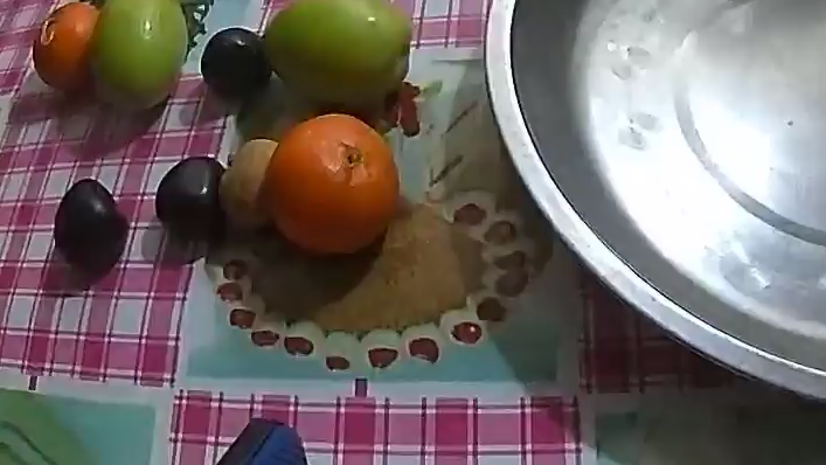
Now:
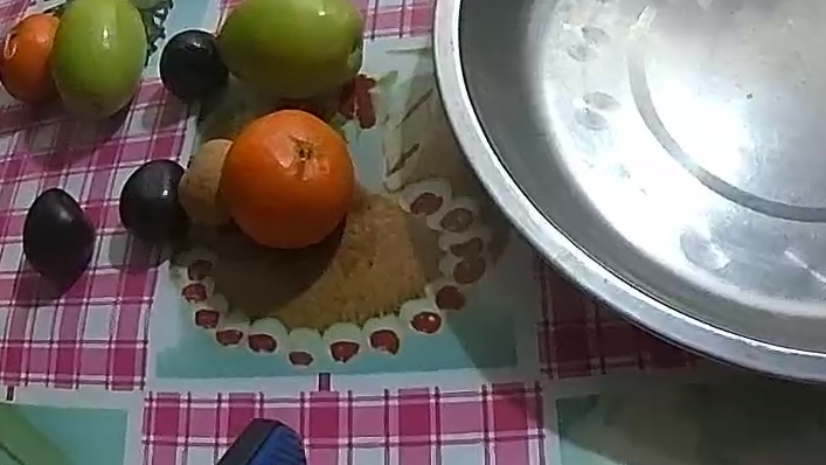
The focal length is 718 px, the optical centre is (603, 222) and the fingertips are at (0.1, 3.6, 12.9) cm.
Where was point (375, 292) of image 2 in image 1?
[416, 300]
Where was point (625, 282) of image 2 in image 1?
[667, 298]
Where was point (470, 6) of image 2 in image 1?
[520, 19]
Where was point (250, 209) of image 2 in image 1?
[291, 212]
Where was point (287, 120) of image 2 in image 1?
[335, 124]
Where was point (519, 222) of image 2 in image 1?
[565, 234]
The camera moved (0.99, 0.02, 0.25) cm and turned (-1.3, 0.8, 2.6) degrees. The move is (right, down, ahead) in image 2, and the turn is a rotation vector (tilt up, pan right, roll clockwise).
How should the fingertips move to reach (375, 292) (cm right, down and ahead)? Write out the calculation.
Match in image 1: (416, 300)
Lens distortion: too large to triangulate
Estimated depth ≈ 20.0 cm
Right of the camera ≈ -6.6 cm
Down from the camera ≈ 2.0 cm
From the fingertips = (right, down, depth) - fingertips = (-6.6, 2.0, 20.0) - (0.1, 3.6, 12.9) = (-6.7, -1.6, 7.1) cm
Would closing now pinch that exact spot? no
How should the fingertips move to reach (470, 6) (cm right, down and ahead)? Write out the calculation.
Match in image 1: (520, 19)
Lens distortion: too large to triangulate
Estimated depth ≈ 21.1 cm
Right of the camera ≈ -4.1 cm
Down from the camera ≈ -6.6 cm
From the fingertips = (right, down, depth) - fingertips = (-4.1, -6.6, 21.1) - (0.1, 3.6, 12.9) = (-4.2, -10.2, 8.2) cm
Would closing now pinch that exact spot? no
